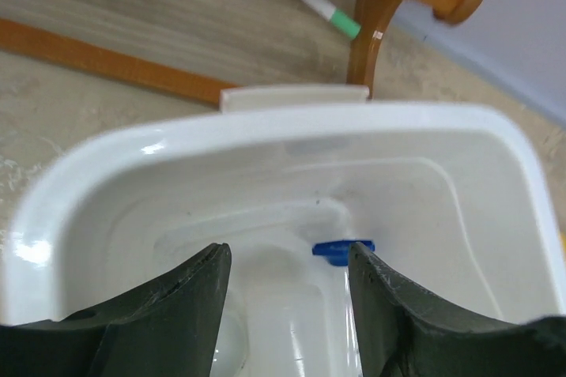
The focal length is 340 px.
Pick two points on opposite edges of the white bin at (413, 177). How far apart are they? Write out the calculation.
Physical span ≈ 23.4 cm
Edges: (4, 253), (556, 233)
Apparent span = √((556 − 4)² + (253 − 233)²) = 552 px
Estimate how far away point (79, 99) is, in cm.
26.4
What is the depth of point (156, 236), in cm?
25.4
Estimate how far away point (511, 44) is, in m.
0.405
